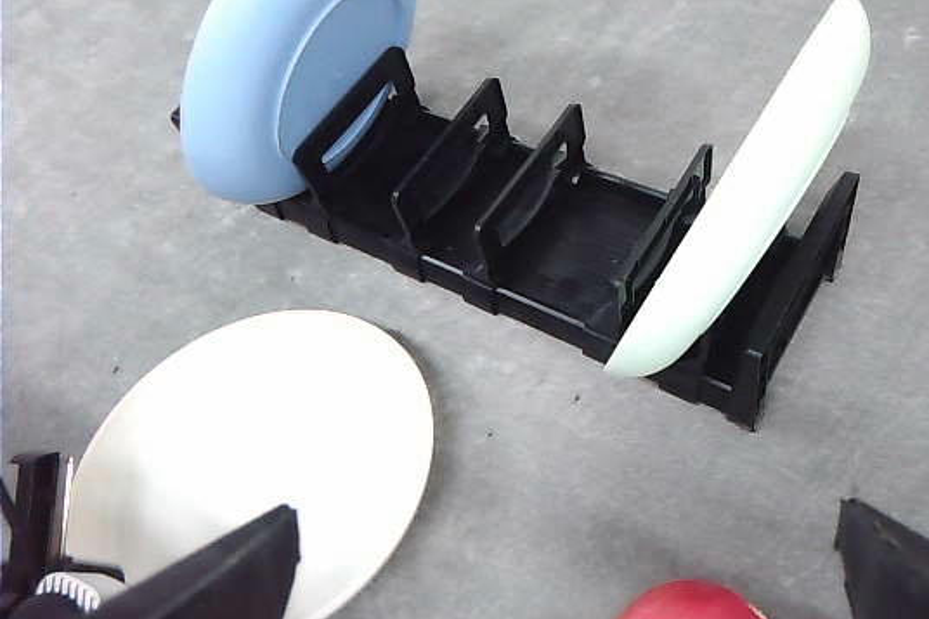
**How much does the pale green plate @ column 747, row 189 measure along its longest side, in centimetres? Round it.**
At its longest, the pale green plate @ column 747, row 189 measures roughly 17 centimeters.

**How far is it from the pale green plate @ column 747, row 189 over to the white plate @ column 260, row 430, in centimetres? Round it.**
The direct distance between the pale green plate @ column 747, row 189 and the white plate @ column 260, row 430 works out to 32 centimeters.

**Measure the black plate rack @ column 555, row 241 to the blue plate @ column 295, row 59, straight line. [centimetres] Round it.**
The distance from the black plate rack to the blue plate @ column 295, row 59 is 18 centimeters.

